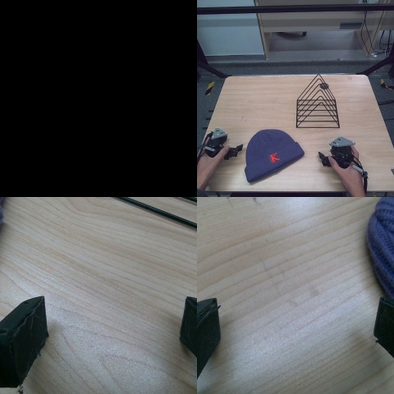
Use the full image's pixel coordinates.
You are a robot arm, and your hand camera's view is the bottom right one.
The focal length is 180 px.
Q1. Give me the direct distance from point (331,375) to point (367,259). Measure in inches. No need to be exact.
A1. approx. 4 inches

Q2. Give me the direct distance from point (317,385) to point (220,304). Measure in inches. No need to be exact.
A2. approx. 3 inches

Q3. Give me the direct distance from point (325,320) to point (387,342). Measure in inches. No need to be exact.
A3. approx. 2 inches

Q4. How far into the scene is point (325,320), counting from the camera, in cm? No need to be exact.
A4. approx. 13 centimetres

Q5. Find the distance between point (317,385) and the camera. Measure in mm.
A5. approx. 115 millimetres

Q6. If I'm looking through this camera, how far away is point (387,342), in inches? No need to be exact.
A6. approx. 4 inches

